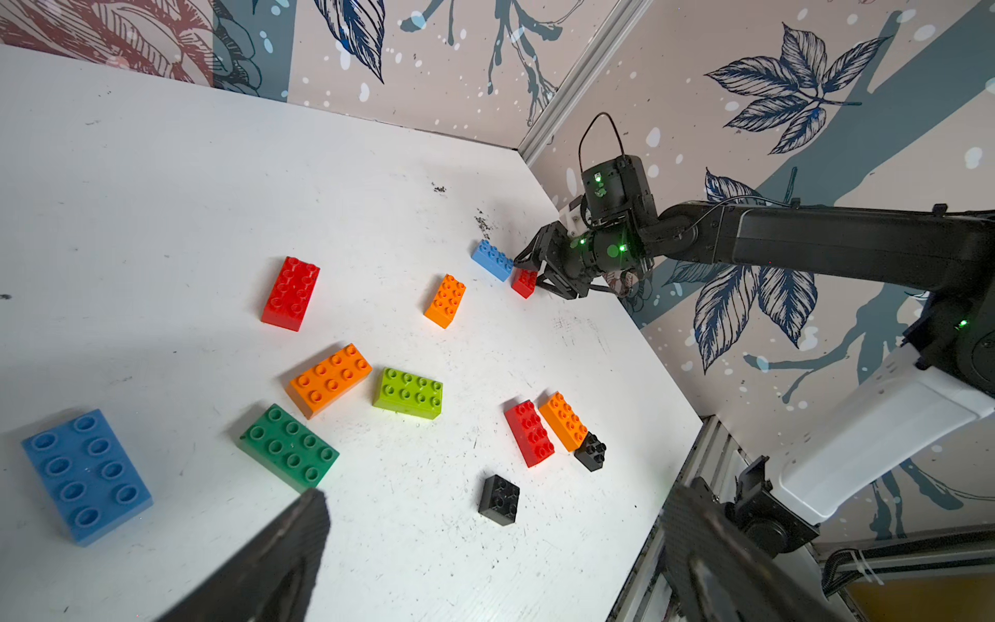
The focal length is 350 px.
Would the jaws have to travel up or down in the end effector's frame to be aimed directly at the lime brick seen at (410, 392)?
down
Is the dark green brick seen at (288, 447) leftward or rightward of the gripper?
left
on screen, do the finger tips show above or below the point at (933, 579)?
above
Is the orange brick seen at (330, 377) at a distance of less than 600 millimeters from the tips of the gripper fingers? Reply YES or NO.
YES
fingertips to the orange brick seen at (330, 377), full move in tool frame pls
144 millimeters left, 104 millimeters down and 184 millimeters forward
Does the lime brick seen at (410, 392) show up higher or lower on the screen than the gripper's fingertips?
higher
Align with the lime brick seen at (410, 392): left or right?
left
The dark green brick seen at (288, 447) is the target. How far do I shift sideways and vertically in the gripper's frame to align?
155 millimeters left and 120 millimeters down
